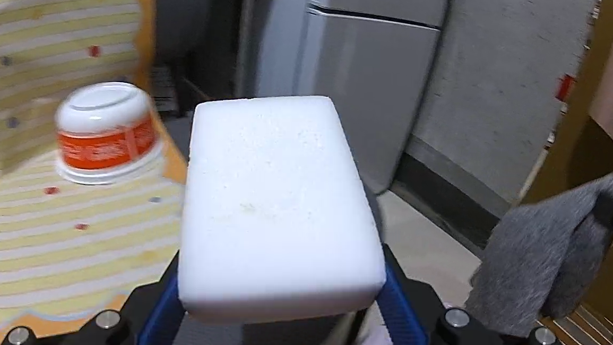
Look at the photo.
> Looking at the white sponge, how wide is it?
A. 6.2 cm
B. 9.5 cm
A
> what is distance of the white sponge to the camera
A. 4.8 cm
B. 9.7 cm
B
